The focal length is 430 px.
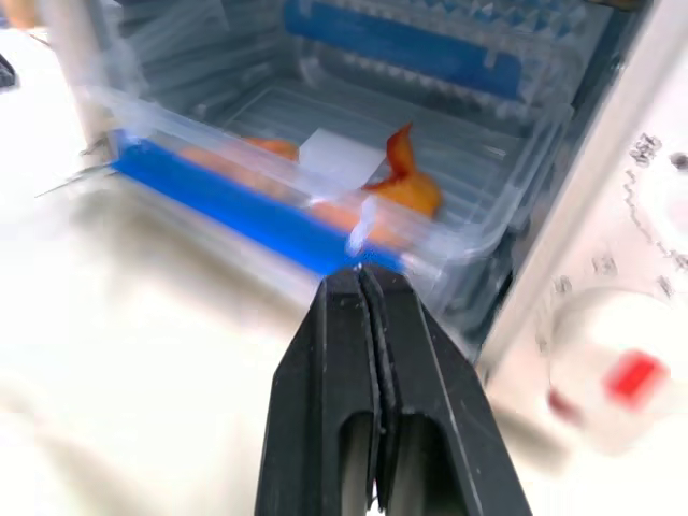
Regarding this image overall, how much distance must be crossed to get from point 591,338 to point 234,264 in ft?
0.640

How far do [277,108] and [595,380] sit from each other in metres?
0.292

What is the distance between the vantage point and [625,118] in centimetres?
10.9

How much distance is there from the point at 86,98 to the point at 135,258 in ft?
0.313

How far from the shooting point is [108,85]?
230mm

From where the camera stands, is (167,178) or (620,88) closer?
(620,88)

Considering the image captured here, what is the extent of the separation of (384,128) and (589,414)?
0.249m

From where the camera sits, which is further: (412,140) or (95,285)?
(412,140)

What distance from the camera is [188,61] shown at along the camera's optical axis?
267 mm

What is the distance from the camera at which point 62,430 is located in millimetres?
179

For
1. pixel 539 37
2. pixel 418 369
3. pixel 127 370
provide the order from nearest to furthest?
pixel 418 369
pixel 127 370
pixel 539 37

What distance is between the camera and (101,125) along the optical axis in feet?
0.784

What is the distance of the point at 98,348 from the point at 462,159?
0.262 m

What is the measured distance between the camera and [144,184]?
0.238 metres

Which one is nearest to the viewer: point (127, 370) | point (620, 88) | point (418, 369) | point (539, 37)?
point (418, 369)

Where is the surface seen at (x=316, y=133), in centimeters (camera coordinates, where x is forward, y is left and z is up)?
(32.4, 1.6, 9.3)

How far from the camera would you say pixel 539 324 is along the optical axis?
0.147m

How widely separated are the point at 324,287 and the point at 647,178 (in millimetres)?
93

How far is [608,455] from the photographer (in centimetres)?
15.0

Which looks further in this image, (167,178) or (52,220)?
(52,220)

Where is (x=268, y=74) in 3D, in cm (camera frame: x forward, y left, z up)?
(33.7, 5.5, 14.5)

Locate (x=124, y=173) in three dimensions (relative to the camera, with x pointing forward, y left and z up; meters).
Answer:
(0.245, 0.124, 0.048)

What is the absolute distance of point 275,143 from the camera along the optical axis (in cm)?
27.7
